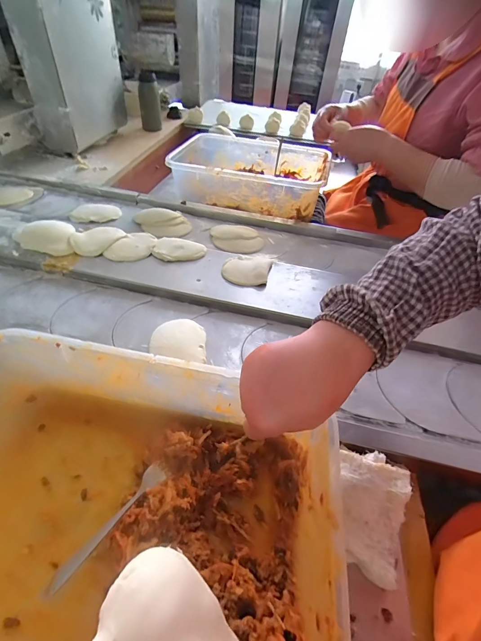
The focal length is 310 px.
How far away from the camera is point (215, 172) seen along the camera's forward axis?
2.327 feet

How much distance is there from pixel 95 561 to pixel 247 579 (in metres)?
0.150

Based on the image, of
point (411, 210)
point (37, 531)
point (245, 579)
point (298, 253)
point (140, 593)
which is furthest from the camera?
point (411, 210)

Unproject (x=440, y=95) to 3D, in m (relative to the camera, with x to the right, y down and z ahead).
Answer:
(0.434, -0.489, 0.678)

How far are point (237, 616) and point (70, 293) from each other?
487 mm

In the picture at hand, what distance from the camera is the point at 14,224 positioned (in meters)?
0.629

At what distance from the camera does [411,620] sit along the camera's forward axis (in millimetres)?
297

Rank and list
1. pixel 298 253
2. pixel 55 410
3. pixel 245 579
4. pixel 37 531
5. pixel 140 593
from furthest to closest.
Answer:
pixel 298 253
pixel 55 410
pixel 37 531
pixel 245 579
pixel 140 593

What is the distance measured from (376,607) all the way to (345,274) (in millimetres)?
478

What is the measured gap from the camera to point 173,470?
350mm

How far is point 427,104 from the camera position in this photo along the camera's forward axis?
0.698 m

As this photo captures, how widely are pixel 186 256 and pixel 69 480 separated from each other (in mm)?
388

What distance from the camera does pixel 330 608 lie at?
20.7cm

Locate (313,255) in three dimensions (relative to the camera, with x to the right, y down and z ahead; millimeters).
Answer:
(156, -138, 670)

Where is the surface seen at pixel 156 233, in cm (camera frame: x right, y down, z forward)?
(-17.8, -18.3, 65.9)

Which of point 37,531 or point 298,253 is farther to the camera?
point 298,253

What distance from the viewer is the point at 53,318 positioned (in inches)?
19.08

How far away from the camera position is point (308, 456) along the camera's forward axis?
12.76 inches

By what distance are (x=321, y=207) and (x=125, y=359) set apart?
0.742m

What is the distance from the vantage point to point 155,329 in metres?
0.477

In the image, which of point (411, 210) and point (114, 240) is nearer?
point (114, 240)

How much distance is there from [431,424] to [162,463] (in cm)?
34.3

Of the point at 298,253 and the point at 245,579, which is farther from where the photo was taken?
the point at 298,253
